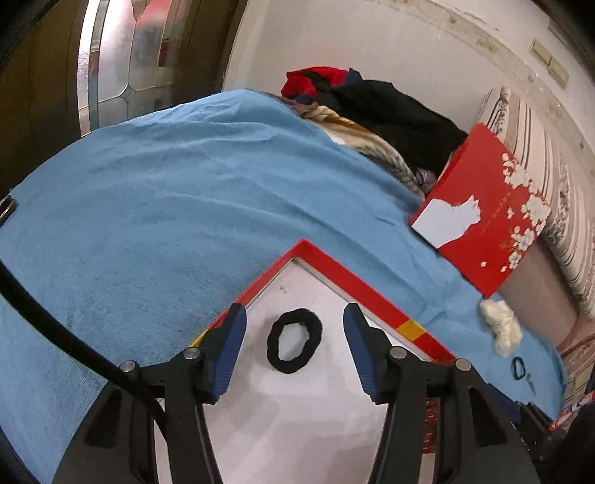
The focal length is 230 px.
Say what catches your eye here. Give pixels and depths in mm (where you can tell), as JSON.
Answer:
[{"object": "black hair tie", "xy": [294, 340]}, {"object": "white floor", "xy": [291, 422], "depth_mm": 125}, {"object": "white cat", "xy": [449, 221], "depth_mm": 311}]

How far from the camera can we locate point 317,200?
11.56 inches

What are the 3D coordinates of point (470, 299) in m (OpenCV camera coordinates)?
(0.294, 0.084, 0.296)

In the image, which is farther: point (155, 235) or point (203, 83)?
point (203, 83)

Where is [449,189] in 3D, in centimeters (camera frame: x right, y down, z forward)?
(24.4, -9.6, 29.5)

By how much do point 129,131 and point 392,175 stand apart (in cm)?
47.8

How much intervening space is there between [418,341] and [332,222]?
0.556ft

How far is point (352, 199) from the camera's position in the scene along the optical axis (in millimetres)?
324

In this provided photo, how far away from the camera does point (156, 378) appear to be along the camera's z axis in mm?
62

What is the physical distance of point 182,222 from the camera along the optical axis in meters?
0.201

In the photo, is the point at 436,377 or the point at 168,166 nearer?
the point at 436,377

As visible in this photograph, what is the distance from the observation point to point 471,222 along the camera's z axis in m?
0.295

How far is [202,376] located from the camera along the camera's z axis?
2.65 inches

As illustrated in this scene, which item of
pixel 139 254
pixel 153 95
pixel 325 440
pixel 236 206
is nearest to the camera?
pixel 325 440

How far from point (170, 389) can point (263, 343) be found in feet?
0.342

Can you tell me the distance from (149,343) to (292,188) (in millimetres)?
243

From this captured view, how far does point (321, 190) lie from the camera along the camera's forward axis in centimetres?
31.3

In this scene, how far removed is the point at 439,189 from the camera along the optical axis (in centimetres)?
30.2
